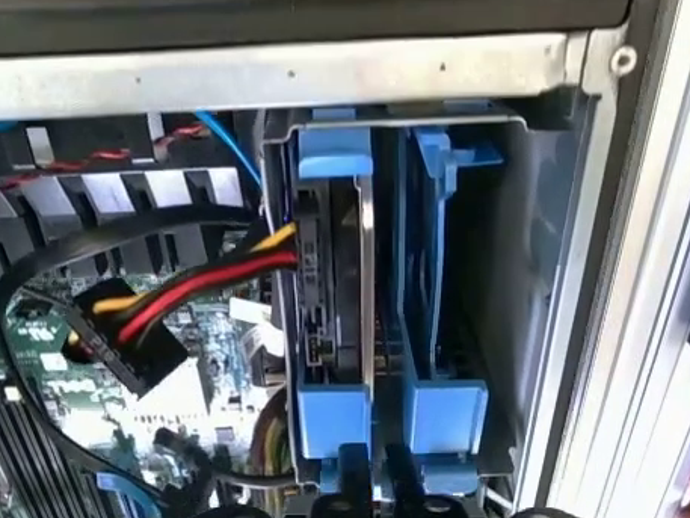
**Give a pixel on the disk, and its distance along the optical axis in inches. Write "None" for anything that's not in the picture.**
(337, 329), 6 inches

